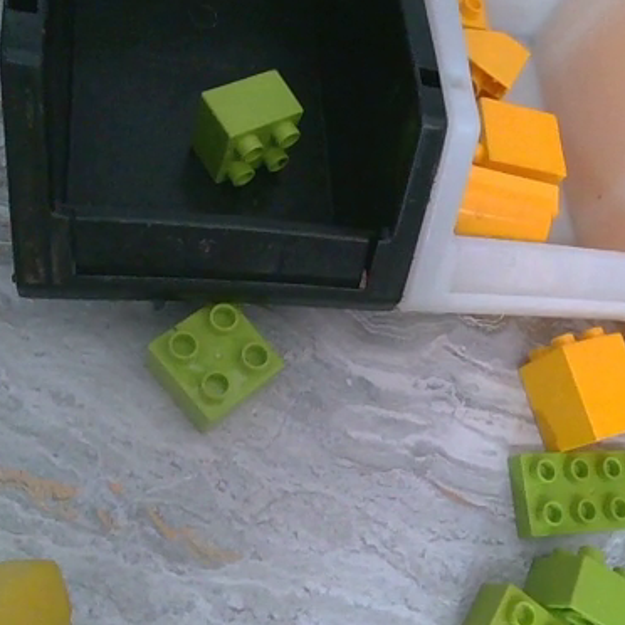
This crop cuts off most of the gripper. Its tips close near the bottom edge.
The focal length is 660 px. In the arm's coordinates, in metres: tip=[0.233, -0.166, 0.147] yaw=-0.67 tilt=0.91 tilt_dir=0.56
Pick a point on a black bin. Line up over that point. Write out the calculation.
Black bin: pixel (118, 34)
Spot straight below the gripper: (227, 612)
Offset right in the image ≈ -0.064 m
Offset up in the image ≈ 0.210 m
Image right, in the arm's axes = (cos(yaw), sin(yaw)) = (cos(-0.67), sin(-0.67)) = (0.784, -0.621)
Image up, in the arm's axes = (-sin(yaw), cos(yaw)) = (0.621, 0.784)
Move = offset right × image right + offset up × image up = -0.064 × (0.784, -0.621) + 0.210 × (0.621, 0.784) = (0.080, 0.204) m
Target = tip + move = (0.233, -0.166) + (0.080, 0.204) = (0.313, 0.038) m
Distance to move = √(0.080² + 0.204²) = 0.219 m
Lined up before moving (within 0.02 m)? 0.219 ≥ 0.02, so no
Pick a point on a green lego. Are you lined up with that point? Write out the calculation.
Green lego: pixel (212, 362)
Spot straight below the gripper: (227, 612)
Offset right in the image ≈ -0.016 m
Offset up in the image ≈ 0.074 m
Image right, in the arm's axes = (cos(yaw), sin(yaw)) = (cos(-0.67), sin(-0.67)) = (0.784, -0.621)
Image up, in the arm's axes = (-sin(yaw), cos(yaw)) = (0.621, 0.784)
Move = offset right × image right + offset up × image up = -0.016 × (0.784, -0.621) + 0.074 × (0.621, 0.784) = (0.033, 0.068) m
Target = tip + move = (0.233, -0.166) + (0.033, 0.068) = (0.266, -0.098) m
Distance to move = √(0.033² + 0.068²) = 0.076 m
Lined up (within 0.02 m)? 0.076 ≥ 0.02, so no
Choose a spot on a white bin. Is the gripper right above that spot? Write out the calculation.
White bin: pixel (592, 9)
Spot straight below the gripper: (227, 612)
Offset right in the image ≈ 0.134 m
Offset up in the image ≈ 0.263 m
Image right, in the arm's axes = (cos(yaw), sin(yaw)) = (cos(-0.67), sin(-0.67)) = (0.784, -0.621)
Image up, in the arm's axes = (-sin(yaw), cos(yaw)) = (0.621, 0.784)
Move = offset right × image right + offset up × image up = 0.134 × (0.784, -0.621) + 0.263 × (0.621, 0.784) = (0.268, 0.123) m
Target = tip + move = (0.233, -0.166) + (0.268, 0.123) = (0.501, -0.043) m
Distance to move = √(0.268² + 0.123²) = 0.295 m
Lined up (within 0.02 m)? 0.295 ≥ 0.02, so no
